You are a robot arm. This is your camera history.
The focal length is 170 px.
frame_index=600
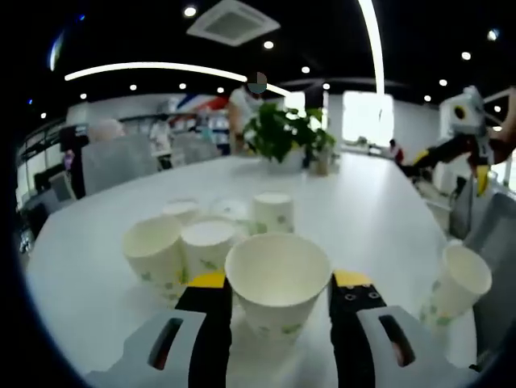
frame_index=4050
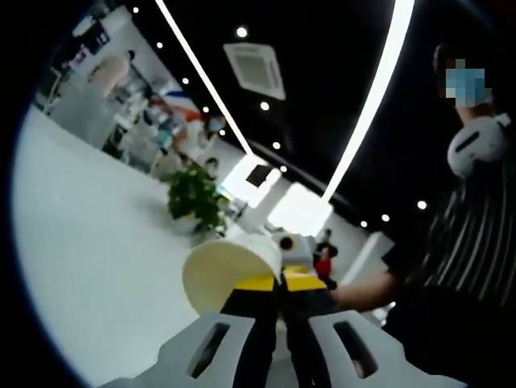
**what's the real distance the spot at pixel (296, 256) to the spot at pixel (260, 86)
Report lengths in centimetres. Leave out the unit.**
254.5

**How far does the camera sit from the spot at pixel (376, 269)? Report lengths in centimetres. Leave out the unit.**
414.2

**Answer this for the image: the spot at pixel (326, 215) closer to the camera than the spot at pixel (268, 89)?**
no

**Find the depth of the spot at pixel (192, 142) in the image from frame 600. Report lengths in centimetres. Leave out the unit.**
233.1

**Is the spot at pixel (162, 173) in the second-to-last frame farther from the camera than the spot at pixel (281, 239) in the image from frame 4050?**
yes

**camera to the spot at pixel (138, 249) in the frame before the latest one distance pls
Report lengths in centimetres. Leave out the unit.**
11.2

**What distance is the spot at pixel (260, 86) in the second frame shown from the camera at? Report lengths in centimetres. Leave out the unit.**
210.8

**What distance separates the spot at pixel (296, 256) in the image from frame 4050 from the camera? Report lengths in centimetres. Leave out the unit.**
26.5

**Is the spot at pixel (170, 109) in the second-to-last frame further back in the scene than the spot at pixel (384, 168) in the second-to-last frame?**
yes

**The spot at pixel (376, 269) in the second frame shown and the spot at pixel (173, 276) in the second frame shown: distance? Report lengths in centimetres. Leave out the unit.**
530.3

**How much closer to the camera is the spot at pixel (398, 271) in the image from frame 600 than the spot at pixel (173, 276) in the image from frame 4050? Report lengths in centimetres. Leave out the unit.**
23.1

